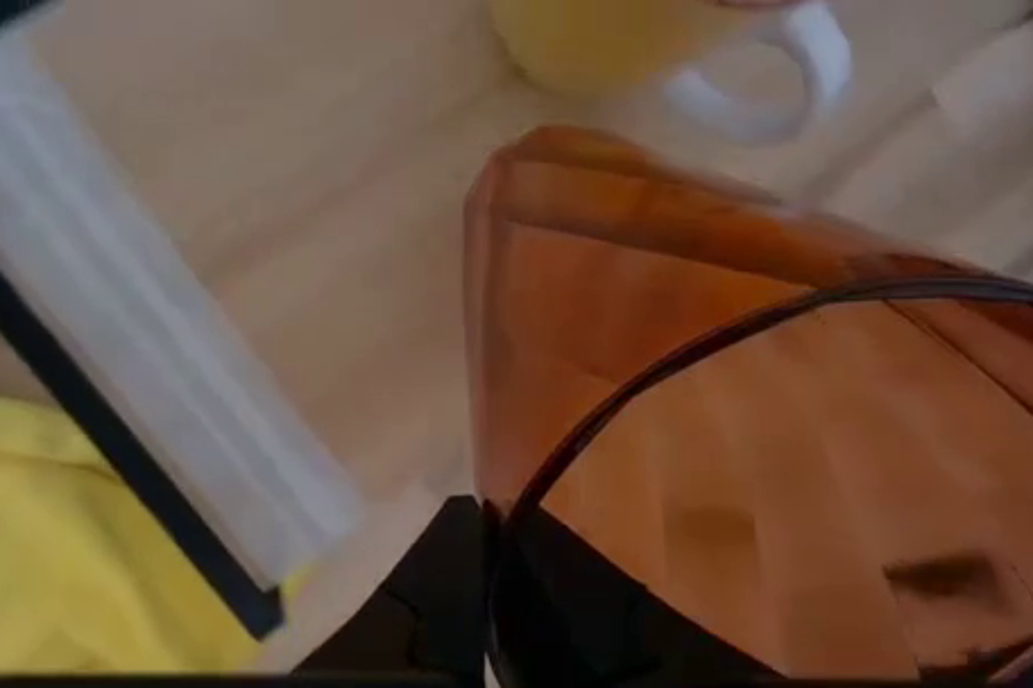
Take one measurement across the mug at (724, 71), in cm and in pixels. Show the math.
Real size ≈ 10.0 cm
Endpoints: (524, 71), (850, 71)
Size in pixels = 850 - 524 = 326 px
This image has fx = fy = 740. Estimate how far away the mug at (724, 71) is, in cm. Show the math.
Depth = focal length × real size / size in pixels = 740 × 10.0 / 326 = 22.7 cm
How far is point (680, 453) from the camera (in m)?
0.142
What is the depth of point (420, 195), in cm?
25.4
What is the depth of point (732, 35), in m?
0.183
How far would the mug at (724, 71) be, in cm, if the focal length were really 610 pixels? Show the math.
Depth = focal length × real size / size in pixels = 610 × 10.0 / 326 = 18.7 cm
